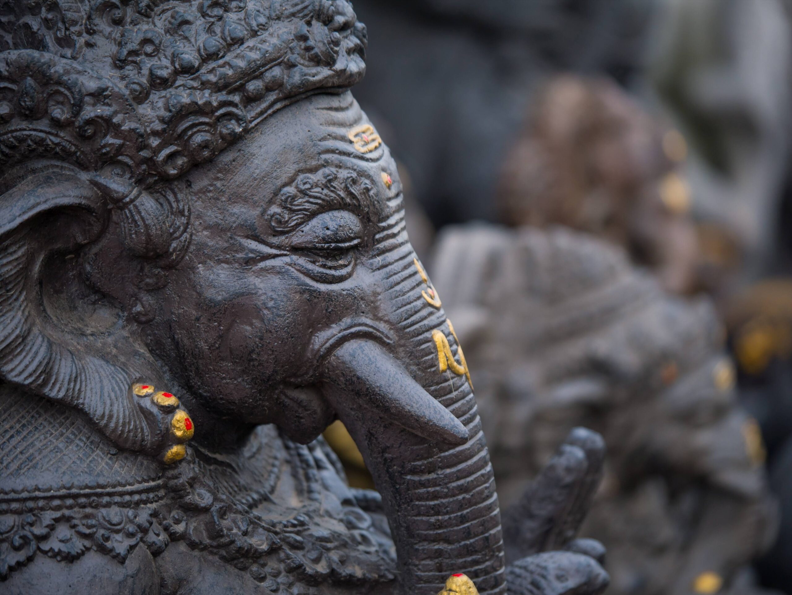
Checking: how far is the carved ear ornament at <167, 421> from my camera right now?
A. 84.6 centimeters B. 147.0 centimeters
A
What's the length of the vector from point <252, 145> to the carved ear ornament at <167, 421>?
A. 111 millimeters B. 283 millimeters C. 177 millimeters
C
